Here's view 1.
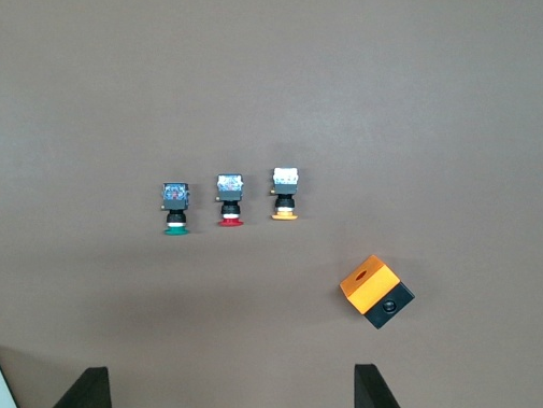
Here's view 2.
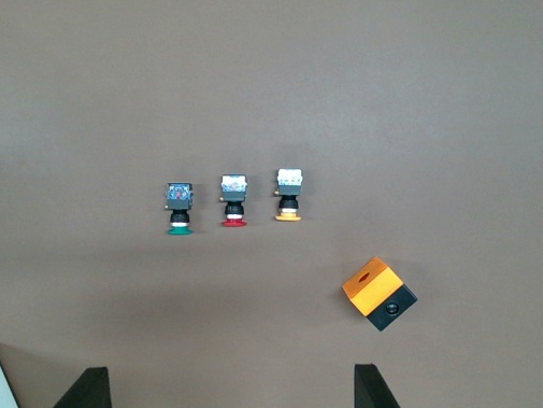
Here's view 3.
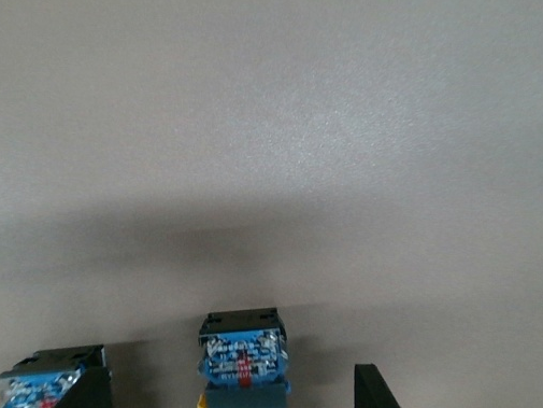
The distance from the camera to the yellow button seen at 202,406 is 0.175 meters.
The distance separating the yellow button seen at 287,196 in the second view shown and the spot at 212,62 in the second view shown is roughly 0.232 meters.
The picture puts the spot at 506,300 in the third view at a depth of 0.197 meters.
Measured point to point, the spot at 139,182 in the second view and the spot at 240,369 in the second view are 0.347 meters apart.
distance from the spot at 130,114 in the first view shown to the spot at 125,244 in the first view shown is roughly 0.205 meters
